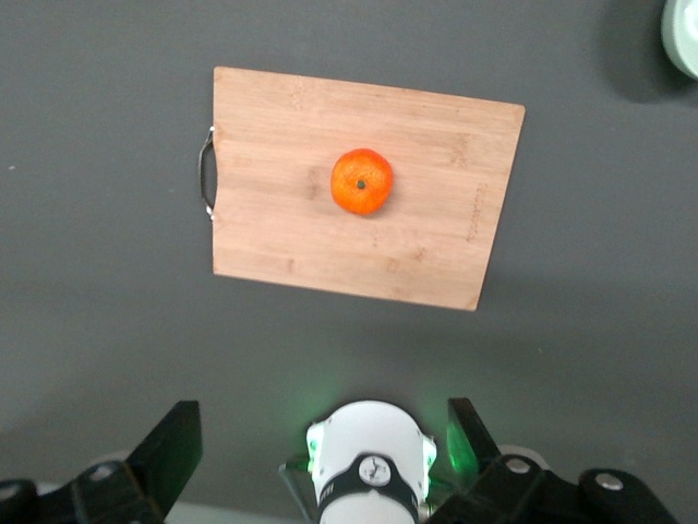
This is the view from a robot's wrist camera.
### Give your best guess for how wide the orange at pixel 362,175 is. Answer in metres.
Best guess: 0.063 metres.

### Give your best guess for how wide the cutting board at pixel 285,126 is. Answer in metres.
Somewhere near 0.323 metres.

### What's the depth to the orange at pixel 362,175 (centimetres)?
About 41.8 centimetres.

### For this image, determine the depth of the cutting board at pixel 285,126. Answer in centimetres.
It's about 46.0 centimetres away.

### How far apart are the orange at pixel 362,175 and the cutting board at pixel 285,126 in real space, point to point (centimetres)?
Approximately 11.2 centimetres.

